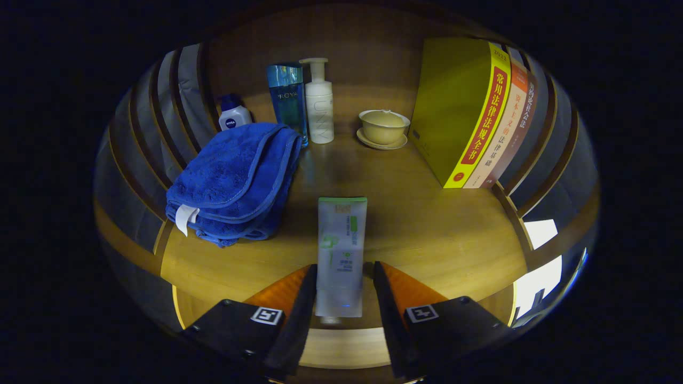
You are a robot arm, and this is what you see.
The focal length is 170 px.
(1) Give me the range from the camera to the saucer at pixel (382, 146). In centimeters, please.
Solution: Roughly 29.7 cm.
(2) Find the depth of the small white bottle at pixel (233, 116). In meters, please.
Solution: Roughly 0.246 m.
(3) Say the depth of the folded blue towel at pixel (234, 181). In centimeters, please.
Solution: Roughly 16.2 cm.
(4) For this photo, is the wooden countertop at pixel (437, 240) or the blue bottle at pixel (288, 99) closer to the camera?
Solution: The wooden countertop.
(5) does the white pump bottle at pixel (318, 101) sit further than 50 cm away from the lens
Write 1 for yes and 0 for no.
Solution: 0
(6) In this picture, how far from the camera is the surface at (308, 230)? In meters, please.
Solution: Roughly 0.200 m.
